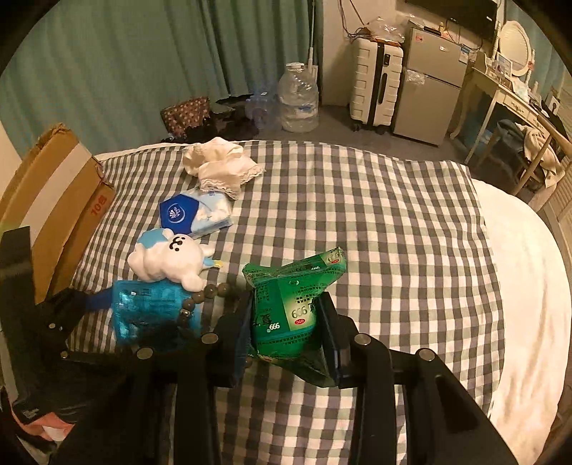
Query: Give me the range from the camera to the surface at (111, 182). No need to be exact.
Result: 26 cm
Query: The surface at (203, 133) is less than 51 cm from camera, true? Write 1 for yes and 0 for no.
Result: 0
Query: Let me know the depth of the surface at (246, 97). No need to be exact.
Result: 166 cm
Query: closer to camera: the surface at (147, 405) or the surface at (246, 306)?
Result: The surface at (147, 405)
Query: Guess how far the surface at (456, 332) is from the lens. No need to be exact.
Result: 14 cm
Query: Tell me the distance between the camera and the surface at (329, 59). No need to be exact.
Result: 119 cm
